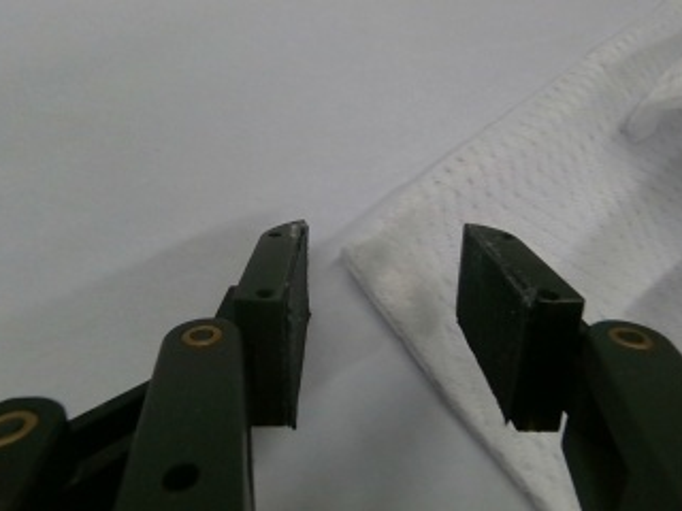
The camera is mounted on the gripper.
### depth from camera for the point at 237,64
[A] 13.0 centimetres
[B] 6.4 centimetres
[A]

### Is the point at 659,30 nearer to the camera than the cloth at pixel 546,182, or the other way round?
[A] the cloth at pixel 546,182
[B] the point at 659,30
[A]

### how far is it the cloth at pixel 546,182 to the point at 384,222
[A] 3.5 centimetres
[B] 5.9 centimetres
[C] 10.1 centimetres
[D] 2.0 centimetres
[B]

### What's the depth of the point at 593,175 in this frame?
[A] 15.3 centimetres
[B] 10.7 centimetres
[A]

